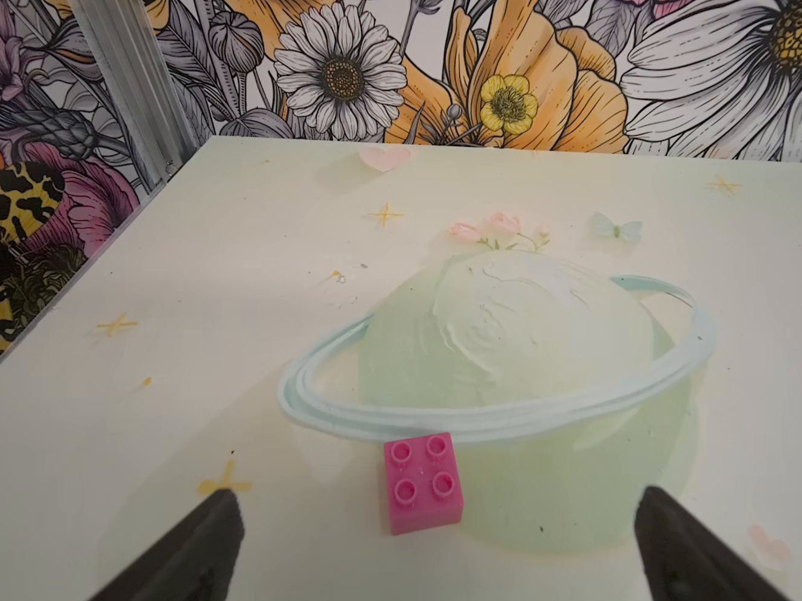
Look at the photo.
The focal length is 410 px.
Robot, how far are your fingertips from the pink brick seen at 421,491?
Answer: about 8.2 cm
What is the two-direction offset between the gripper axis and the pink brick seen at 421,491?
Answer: left: 0.9 cm, down: 6.2 cm
